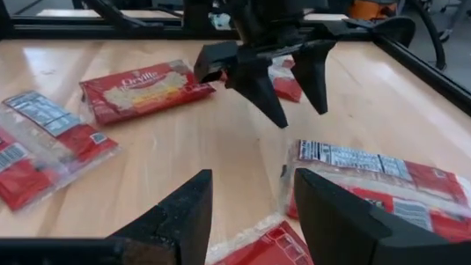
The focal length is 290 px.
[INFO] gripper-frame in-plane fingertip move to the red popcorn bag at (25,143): 0.206 m left; 0.053 m down
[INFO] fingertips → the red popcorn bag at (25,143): 0.265 m
